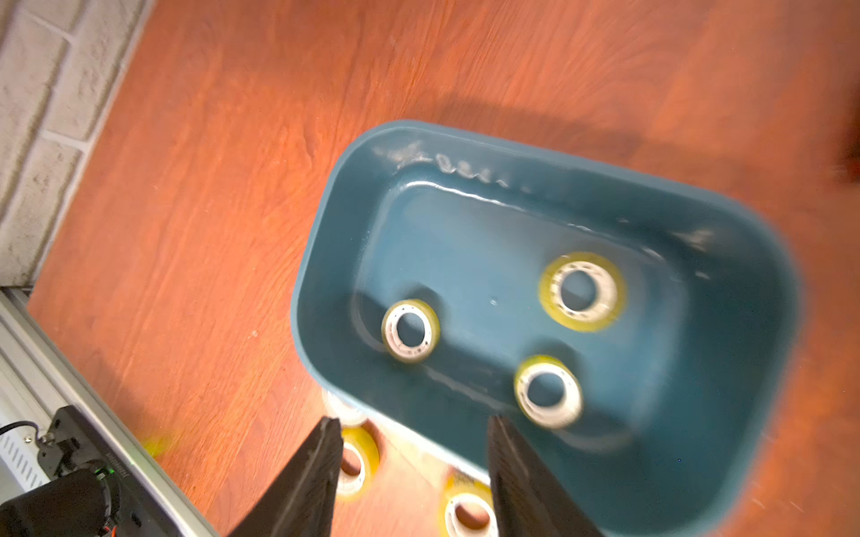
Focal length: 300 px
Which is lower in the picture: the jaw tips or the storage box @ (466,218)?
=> In the picture, the jaw tips appear lower than the storage box @ (466,218).
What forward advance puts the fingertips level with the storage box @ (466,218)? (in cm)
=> About 16.1 centimeters, forward only.
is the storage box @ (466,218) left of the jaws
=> no
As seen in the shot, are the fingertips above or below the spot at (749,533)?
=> In the shot, the fingertips are above the spot at (749,533).
